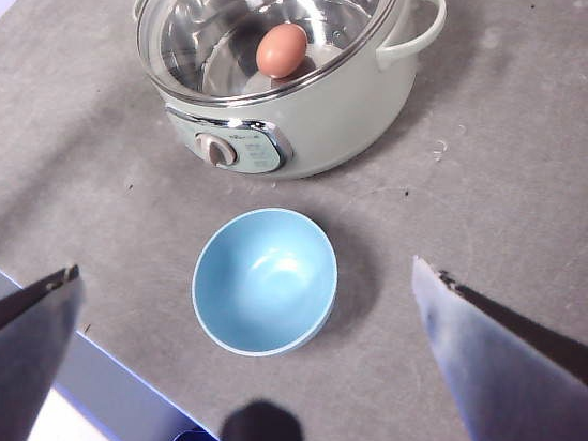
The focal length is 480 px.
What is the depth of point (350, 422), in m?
0.358
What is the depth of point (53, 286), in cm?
11.1
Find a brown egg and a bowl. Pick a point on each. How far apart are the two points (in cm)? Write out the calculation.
Brown egg: at (282, 47), depth ≈ 45.3 cm
Bowl: at (265, 277), depth ≈ 42.6 cm
Offset across the image ≈ 21.2 cm
Depth offset = 45.3 - 42.6 = 2.7 cm
Total distance = √(offset across the image² + depth offset²) = √(21.2² + 2.7²) = 21.4 cm
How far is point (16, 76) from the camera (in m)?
0.738
